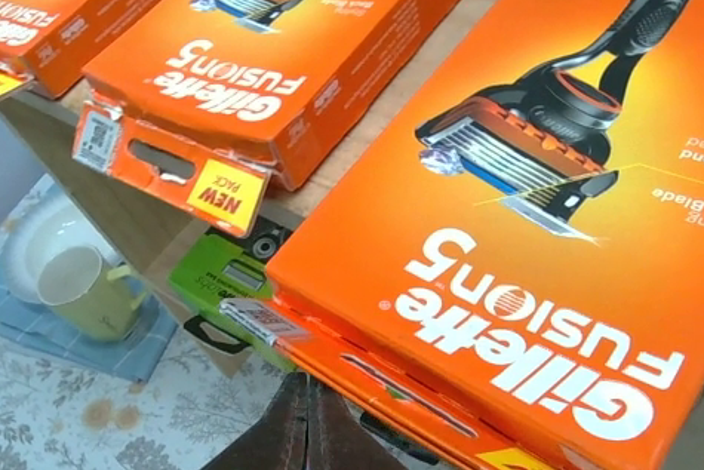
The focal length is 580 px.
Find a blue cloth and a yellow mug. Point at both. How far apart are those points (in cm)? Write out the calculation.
Blue cloth: pixel (28, 325), depth ≈ 76.9 cm
Yellow mug: pixel (85, 289), depth ≈ 66.8 cm
Difference across the image ≈ 12.3 cm
Depth difference = 76.9 - 66.8 = 10.1 cm
Distance = √(difference across the image² + depth difference²) = √(12.3² + 10.1²) = 15.9 cm
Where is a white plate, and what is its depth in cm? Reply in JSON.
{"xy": [55, 229], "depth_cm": 83.3}
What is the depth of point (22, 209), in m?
0.91
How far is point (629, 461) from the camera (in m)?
0.10
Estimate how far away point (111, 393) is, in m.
0.69
